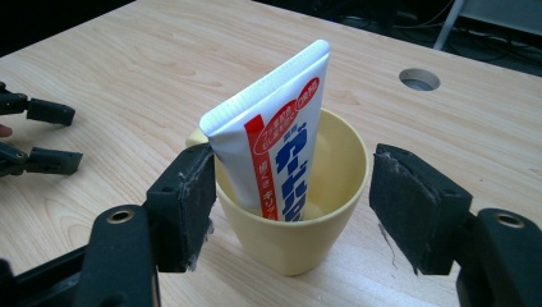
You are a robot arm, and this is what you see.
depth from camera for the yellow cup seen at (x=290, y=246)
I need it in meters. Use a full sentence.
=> The camera is separated from the yellow cup seen at (x=290, y=246) by 0.145 m.
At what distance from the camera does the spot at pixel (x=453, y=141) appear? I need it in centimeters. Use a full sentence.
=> From the lens, the spot at pixel (x=453, y=141) is about 28.7 cm away.
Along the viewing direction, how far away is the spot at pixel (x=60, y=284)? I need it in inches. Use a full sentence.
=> The spot at pixel (x=60, y=284) is at a depth of 2.4 in.
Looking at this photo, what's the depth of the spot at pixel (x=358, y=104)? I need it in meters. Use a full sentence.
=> In camera coordinates, the spot at pixel (x=358, y=104) has a depth of 0.330 m.
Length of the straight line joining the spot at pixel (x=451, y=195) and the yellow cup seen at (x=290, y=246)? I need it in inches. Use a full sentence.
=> The real-world distance between the spot at pixel (x=451, y=195) and the yellow cup seen at (x=290, y=246) is approximately 3.7 in.
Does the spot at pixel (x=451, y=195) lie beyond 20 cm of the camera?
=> nope
